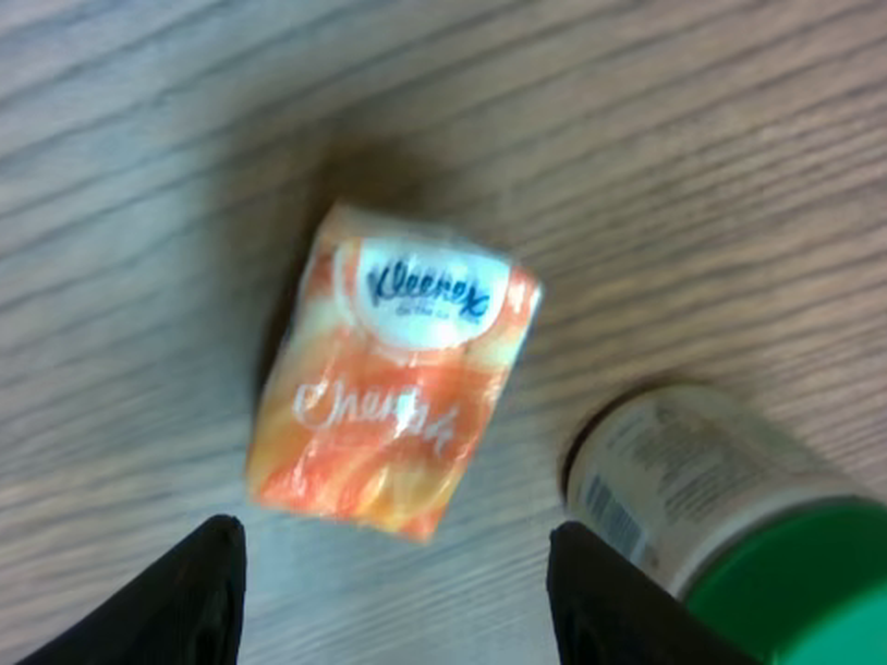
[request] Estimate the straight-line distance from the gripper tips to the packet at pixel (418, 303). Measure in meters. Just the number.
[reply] 0.052
